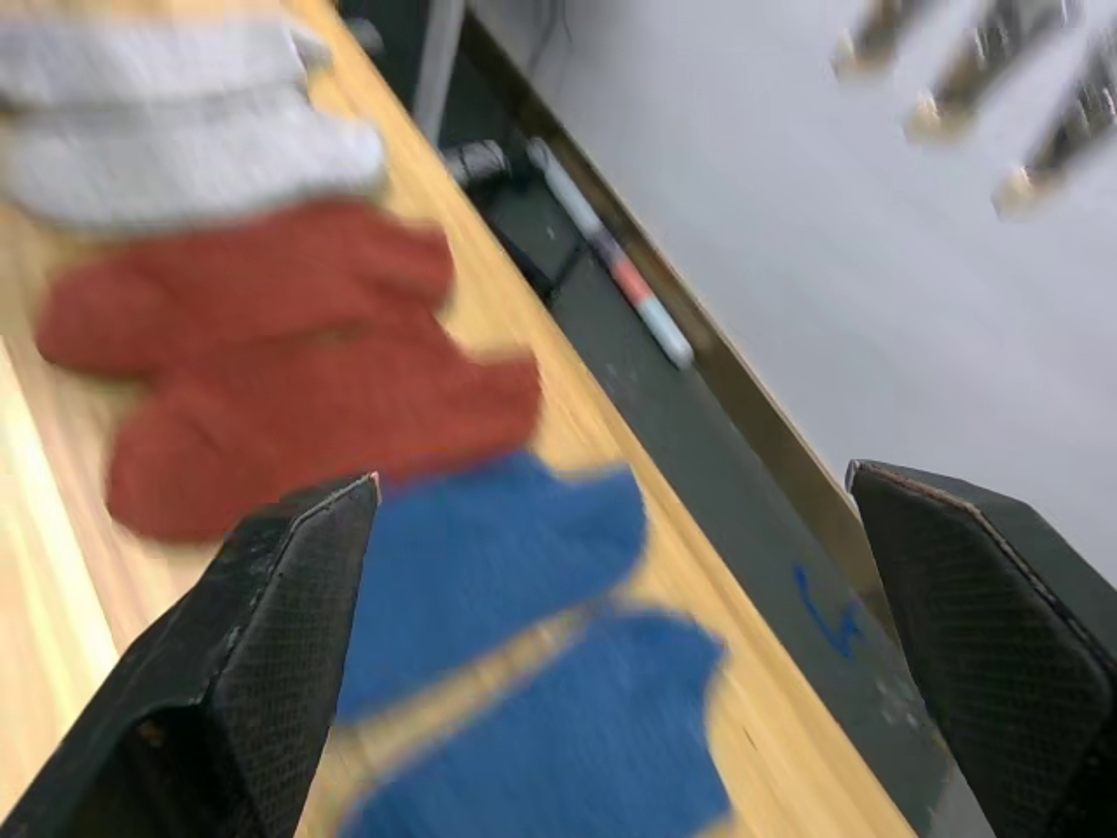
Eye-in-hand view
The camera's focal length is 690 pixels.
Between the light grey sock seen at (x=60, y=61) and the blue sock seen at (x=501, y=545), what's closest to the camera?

The blue sock

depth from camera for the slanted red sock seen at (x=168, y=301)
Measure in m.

0.30 meters

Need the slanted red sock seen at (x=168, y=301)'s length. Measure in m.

0.19 meters

